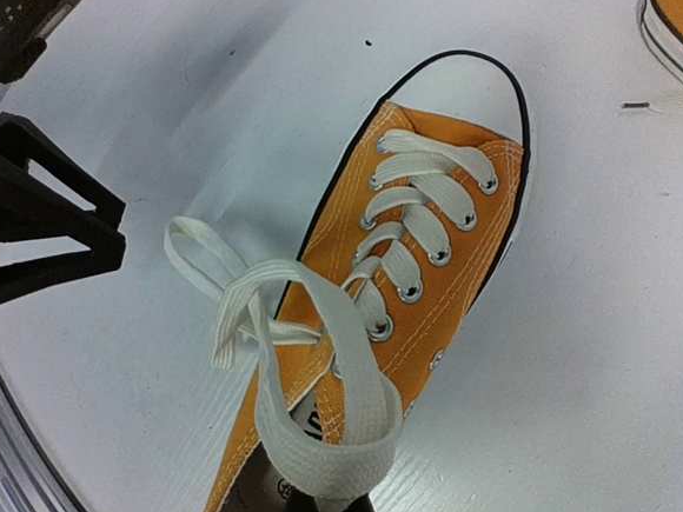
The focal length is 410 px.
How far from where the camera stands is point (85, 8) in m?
0.34

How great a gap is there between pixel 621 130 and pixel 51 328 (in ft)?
1.30

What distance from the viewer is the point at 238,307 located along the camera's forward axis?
18.5 cm

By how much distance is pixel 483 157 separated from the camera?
0.14 meters

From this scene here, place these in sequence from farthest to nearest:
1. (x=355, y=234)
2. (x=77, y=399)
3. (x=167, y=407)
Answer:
(x=77, y=399)
(x=167, y=407)
(x=355, y=234)

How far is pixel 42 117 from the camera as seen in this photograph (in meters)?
0.31

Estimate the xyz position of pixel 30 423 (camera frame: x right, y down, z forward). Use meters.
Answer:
(-0.252, 0.135, 0.242)

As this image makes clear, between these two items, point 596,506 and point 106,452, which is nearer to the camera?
point 596,506

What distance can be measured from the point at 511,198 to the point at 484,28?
128 millimetres

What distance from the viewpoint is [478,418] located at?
0.17m

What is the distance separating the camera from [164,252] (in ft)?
0.76

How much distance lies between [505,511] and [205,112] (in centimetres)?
28.6

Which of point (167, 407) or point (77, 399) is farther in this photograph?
point (77, 399)

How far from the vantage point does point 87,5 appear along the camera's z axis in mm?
343

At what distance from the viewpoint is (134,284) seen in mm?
233

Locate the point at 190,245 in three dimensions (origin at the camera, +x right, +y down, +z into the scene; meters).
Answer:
(-0.088, -0.006, 0.226)

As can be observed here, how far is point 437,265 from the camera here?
13.7 centimetres

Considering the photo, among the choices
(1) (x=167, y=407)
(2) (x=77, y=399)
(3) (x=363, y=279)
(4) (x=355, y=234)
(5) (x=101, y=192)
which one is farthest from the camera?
(2) (x=77, y=399)

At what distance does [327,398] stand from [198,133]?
19.3 cm

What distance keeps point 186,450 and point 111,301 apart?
10.8 centimetres

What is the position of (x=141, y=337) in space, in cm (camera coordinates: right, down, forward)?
(-12.2, 5.0, 22.4)

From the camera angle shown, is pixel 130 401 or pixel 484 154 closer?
pixel 484 154

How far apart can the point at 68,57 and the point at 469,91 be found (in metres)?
0.40
